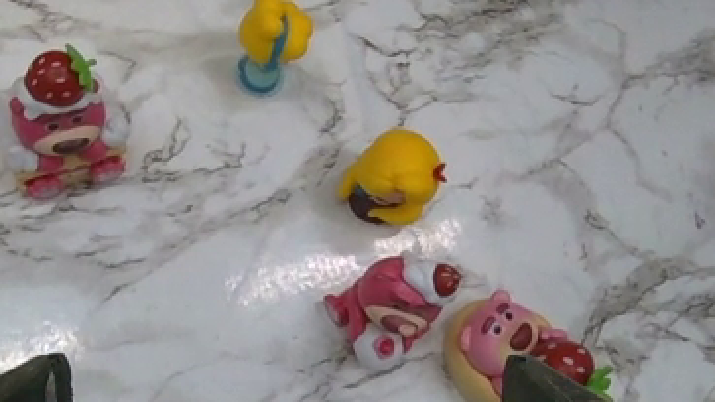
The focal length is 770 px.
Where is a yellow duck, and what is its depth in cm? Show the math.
Location: (394, 174)
Opposite edges: (364, 151), (424, 211)
Size in pixels = √((424 − 364)² + (211 − 151)²) = 85 px
True size ≈ 3.7 cm
Distance from the camera = focal length × true size ÷ size in pixels = 770 × 3.7 ÷ 85 = 33.5 cm
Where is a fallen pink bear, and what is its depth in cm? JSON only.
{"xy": [390, 306], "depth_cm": 32.4}
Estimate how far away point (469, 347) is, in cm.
35.2
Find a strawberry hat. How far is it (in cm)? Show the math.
Location: (54, 79)
Opposite edges: (19, 89), (91, 75)
Size in pixels = √((91 − 19)² + (89 − 75)²) = 73 px
True size ≈ 2.7 cm
Distance from the camera = focal length × true size ÷ size in pixels = 770 × 2.7 ÷ 73 = 28.5 cm
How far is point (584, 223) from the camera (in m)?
0.413
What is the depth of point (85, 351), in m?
0.331
